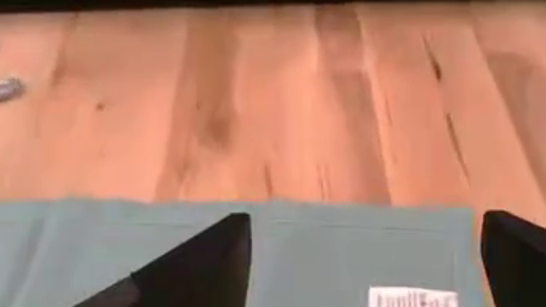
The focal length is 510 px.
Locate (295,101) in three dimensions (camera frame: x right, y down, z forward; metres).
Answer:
(0.015, -0.035, 0.343)

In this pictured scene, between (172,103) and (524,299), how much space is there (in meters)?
0.293

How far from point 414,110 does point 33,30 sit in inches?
11.80

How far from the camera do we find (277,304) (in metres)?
0.247

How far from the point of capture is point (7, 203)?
11.87 inches

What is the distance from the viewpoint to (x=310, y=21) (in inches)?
15.96

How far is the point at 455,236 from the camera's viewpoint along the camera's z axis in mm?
264

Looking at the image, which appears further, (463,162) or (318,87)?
(318,87)

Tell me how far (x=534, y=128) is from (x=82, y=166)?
28.2 centimetres

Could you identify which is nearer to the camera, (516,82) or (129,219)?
(129,219)

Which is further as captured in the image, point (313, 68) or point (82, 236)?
point (313, 68)

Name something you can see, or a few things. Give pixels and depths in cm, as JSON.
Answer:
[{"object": "napkin", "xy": [335, 274], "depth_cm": 25.5}]

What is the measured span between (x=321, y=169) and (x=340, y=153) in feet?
0.057

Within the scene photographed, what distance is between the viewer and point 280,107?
1.116 feet

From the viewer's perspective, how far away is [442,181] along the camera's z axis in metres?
0.289

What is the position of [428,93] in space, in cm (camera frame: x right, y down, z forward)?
(10.7, -4.1, 34.0)

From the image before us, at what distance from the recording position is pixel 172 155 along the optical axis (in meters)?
0.318

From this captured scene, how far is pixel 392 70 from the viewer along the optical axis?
35.9 cm
